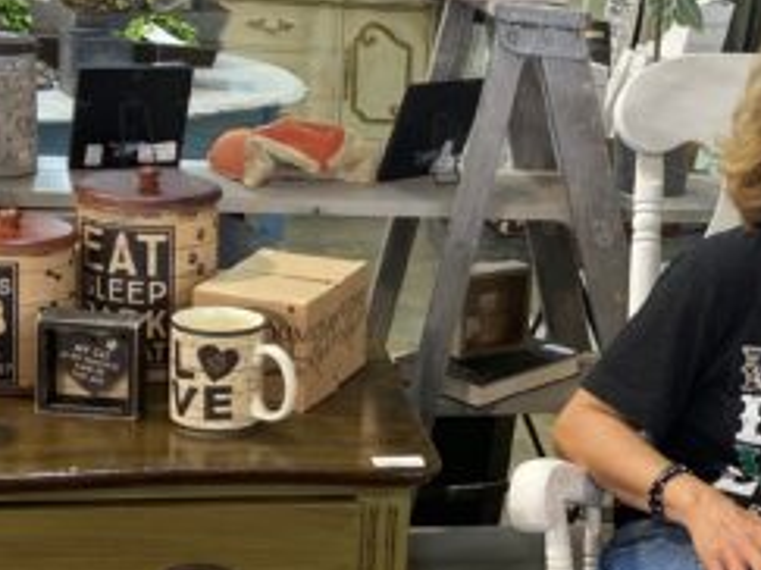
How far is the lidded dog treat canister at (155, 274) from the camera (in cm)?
187.7
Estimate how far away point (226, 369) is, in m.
1.756
